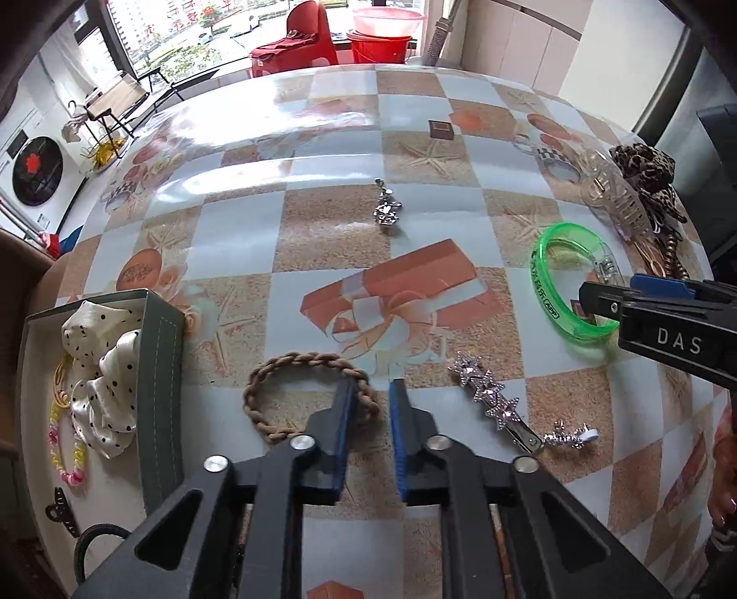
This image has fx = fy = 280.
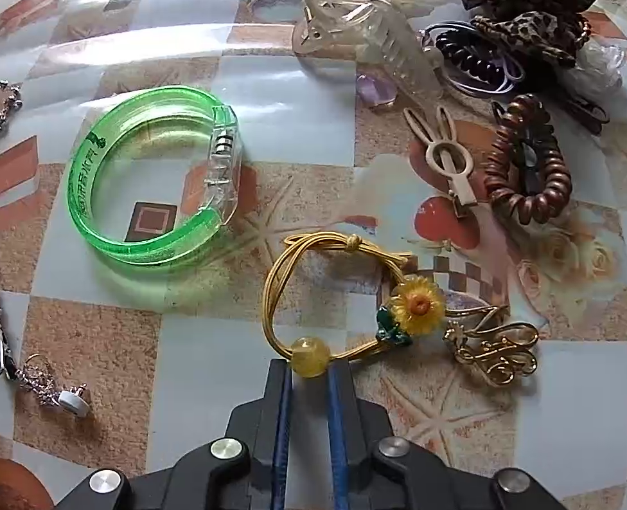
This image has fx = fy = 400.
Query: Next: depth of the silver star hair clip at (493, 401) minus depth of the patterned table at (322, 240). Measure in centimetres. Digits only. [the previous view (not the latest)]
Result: -3.9
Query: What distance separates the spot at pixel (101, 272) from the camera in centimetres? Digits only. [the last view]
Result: 14.1
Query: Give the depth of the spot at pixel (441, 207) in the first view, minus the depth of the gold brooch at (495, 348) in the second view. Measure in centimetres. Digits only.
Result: 3.8
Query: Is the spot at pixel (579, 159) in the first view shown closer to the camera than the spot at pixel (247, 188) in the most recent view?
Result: No
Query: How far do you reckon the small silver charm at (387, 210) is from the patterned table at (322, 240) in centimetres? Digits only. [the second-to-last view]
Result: 4.3
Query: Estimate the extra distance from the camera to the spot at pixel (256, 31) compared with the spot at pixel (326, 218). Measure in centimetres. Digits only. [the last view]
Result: 3.4
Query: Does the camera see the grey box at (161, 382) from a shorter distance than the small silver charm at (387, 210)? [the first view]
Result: Yes
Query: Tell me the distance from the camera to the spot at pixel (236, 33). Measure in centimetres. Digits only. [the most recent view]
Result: 18.2
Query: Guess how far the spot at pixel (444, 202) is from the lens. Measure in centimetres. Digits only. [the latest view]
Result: 15.0
